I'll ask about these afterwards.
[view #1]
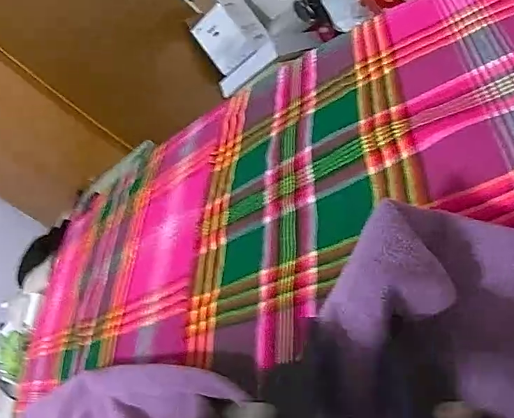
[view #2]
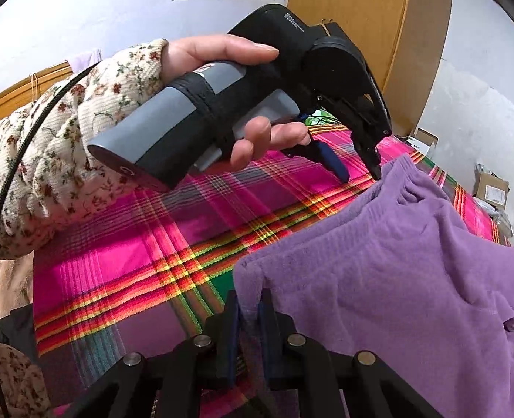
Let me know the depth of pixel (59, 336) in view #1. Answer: 18.0 inches.
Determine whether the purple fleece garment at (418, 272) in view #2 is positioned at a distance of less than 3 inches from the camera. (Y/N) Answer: N.
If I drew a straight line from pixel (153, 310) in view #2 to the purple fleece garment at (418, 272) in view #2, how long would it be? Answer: 7.9 inches.
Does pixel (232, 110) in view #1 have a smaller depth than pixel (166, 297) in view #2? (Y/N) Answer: N.
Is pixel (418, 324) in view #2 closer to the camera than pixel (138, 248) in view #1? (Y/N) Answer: Y.
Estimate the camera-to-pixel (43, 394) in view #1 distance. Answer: 16.7 inches.
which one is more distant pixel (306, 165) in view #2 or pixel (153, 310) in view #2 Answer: Pixel (306, 165) in view #2.
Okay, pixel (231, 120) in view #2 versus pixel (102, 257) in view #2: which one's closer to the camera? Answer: Pixel (231, 120) in view #2.
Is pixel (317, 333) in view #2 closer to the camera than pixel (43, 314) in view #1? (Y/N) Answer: Y.
